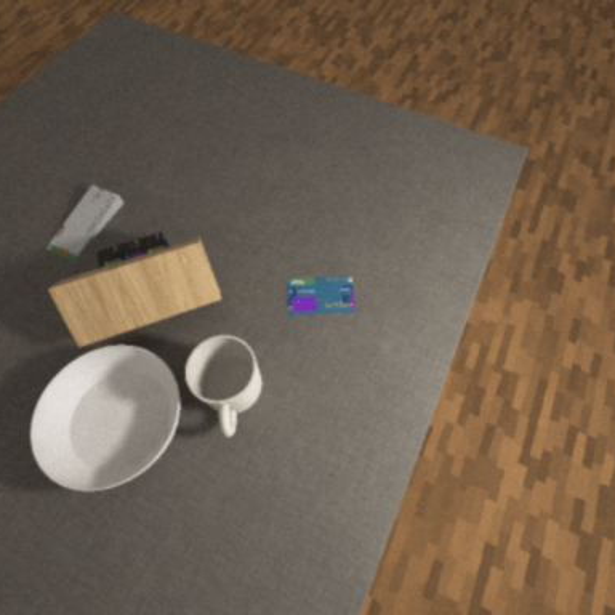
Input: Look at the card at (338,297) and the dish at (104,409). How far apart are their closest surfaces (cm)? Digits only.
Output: 15.3
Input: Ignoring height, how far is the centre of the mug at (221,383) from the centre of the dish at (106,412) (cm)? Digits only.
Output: 12.6
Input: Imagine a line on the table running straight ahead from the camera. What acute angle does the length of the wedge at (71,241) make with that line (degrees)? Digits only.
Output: 29
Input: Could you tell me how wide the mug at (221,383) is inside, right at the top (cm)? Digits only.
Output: 6.7
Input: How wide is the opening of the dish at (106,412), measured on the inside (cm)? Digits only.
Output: 14.6
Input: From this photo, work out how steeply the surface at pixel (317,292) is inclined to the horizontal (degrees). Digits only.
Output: 0
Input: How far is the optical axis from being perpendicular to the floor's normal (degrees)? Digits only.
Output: 64
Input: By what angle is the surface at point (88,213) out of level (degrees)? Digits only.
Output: 8
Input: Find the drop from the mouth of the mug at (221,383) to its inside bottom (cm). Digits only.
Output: 6.0
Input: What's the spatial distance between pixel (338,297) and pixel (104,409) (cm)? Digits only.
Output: 30.2
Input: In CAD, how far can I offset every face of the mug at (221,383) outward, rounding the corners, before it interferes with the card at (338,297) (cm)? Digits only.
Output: 7.7
